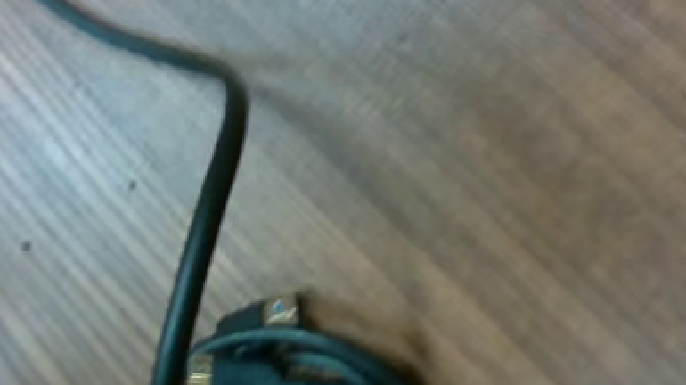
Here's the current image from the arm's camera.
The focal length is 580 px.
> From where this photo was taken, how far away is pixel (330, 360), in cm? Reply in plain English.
Roughly 16.1 cm from the viewpoint.
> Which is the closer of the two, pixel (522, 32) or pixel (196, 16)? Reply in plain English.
The nearer one is pixel (522, 32).
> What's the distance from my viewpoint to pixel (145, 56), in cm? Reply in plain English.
Pixel (145, 56) sits about 18.4 cm away.
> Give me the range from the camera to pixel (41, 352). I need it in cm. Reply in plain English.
Depth: 22.1 cm.
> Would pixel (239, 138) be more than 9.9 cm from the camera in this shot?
yes
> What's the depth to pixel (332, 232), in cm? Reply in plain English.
The camera is 16.7 cm from pixel (332, 232).
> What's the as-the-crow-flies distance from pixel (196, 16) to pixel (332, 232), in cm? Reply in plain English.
Looks like 7.6 cm.
